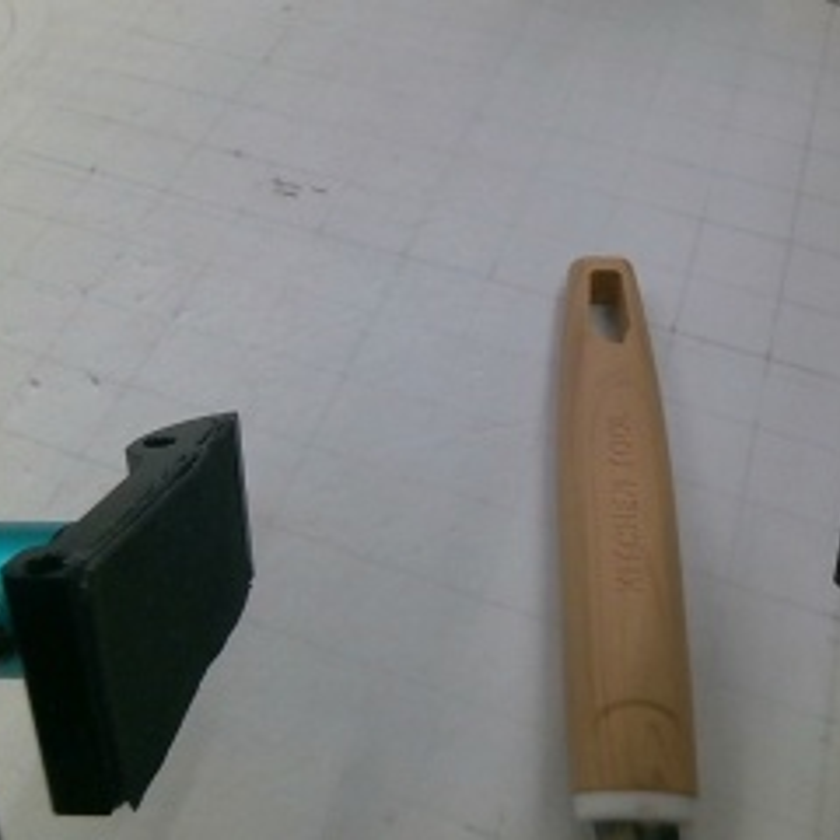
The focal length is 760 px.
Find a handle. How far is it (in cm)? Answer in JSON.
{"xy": [628, 561], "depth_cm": 14.1}
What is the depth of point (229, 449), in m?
0.097
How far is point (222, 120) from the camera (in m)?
0.225
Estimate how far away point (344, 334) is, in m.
0.189
